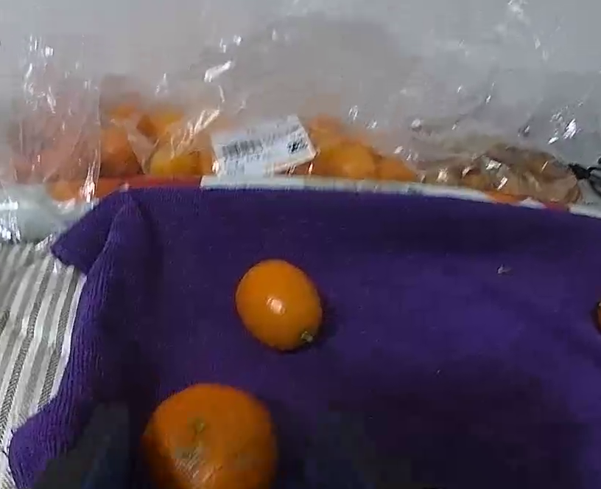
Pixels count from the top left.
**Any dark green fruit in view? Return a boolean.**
false

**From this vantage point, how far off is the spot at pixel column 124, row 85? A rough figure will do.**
28 cm

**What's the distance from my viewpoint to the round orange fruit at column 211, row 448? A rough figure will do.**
11 cm

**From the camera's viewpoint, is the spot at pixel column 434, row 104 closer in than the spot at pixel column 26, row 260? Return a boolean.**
false

